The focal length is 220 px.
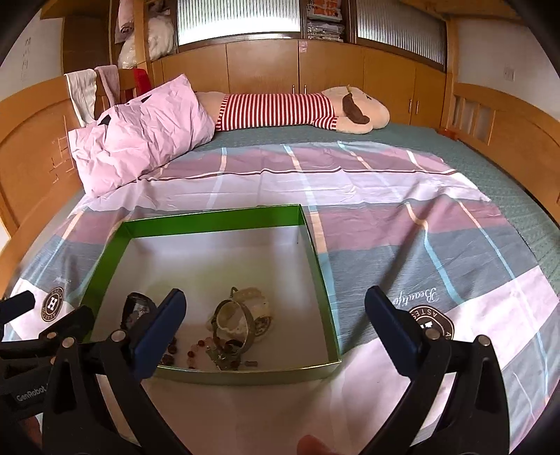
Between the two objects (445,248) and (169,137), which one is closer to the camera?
(445,248)

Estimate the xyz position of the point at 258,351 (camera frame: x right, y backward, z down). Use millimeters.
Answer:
(-20, -207, 135)

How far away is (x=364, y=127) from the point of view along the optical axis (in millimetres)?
805

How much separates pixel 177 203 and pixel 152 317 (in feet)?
1.387

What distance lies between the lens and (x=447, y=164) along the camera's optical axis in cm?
57.7

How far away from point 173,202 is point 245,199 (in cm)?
17.2

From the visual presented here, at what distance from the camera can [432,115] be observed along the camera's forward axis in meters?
1.071

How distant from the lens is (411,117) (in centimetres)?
109.9

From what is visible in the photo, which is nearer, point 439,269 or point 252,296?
point 252,296

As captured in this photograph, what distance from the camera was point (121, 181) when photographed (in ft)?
1.740

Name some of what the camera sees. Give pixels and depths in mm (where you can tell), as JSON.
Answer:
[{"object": "striped bedsheet", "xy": [385, 196], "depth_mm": 435}, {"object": "dark bangle", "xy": [138, 308]}, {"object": "pale bangle", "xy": [242, 320]}]

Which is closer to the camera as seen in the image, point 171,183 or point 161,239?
point 161,239

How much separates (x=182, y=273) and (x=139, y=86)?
43.82 inches

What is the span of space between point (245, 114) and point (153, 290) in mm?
851

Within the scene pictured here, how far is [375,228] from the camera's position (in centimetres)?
35.4

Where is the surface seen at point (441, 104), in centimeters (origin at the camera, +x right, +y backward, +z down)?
(118.4, -101.1, -88.5)

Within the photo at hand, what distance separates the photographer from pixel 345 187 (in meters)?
0.464

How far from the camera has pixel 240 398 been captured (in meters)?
0.165
